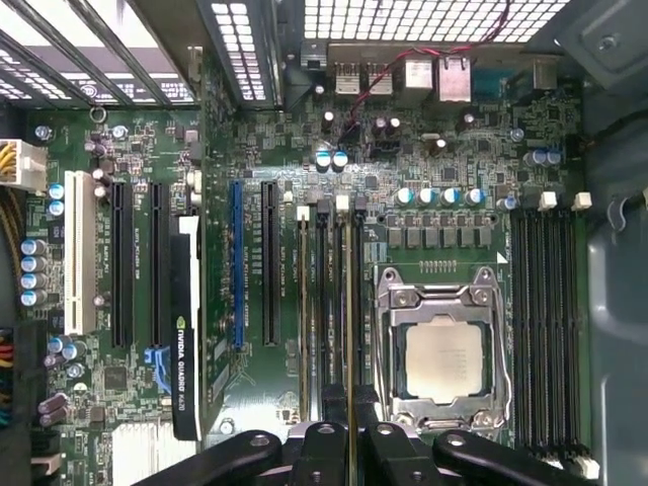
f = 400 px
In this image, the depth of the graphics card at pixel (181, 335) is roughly 155 mm.
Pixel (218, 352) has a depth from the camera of 173 mm.
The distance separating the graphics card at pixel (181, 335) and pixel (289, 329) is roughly 80 mm.
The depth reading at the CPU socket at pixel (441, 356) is 223 mm.
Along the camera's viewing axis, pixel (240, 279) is 224 mm out.
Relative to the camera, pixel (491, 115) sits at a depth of 236 mm.
